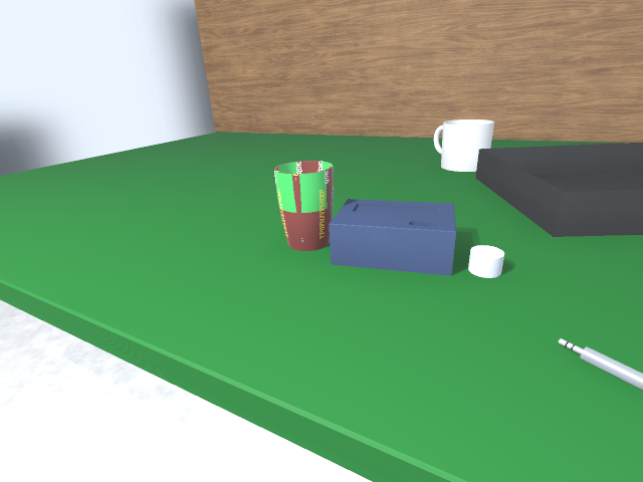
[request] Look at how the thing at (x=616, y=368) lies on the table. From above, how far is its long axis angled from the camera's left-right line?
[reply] ~56 degrees
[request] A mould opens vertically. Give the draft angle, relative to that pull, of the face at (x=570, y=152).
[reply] ~0 degrees
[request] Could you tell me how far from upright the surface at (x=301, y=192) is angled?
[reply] ~2 degrees
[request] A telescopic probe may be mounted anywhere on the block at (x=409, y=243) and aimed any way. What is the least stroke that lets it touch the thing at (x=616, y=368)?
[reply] ~10.0 centimeters
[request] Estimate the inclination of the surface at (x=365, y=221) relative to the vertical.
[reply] ~89 degrees
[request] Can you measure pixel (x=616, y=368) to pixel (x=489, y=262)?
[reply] ~11.7 centimeters
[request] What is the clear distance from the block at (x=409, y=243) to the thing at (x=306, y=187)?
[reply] ~0.9 centimeters
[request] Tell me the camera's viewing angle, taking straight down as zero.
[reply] ~66 degrees
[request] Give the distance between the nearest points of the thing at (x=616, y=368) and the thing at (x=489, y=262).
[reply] ~8.6 centimeters
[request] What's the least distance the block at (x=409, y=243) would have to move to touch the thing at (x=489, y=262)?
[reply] ~1.5 centimeters
